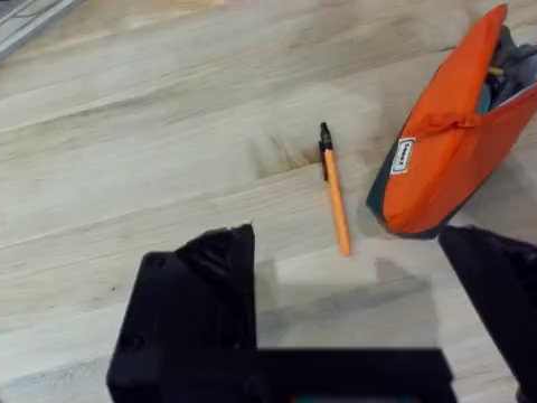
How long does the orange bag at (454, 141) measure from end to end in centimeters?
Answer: 23.0
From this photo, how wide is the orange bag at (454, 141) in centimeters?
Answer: 9.4
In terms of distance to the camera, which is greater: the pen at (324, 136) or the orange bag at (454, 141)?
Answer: pen
